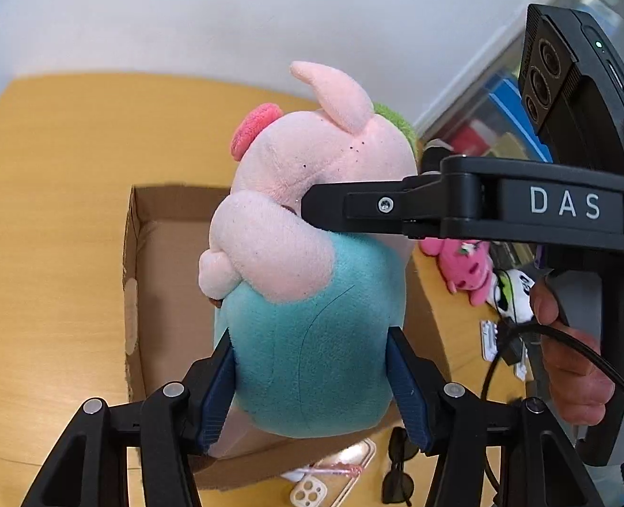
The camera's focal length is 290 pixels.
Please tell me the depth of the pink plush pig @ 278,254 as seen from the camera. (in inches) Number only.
3.8
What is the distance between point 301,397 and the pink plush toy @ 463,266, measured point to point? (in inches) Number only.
25.1
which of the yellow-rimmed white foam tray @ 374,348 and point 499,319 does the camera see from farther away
yellow-rimmed white foam tray not visible
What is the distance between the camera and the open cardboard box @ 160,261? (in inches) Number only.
14.5
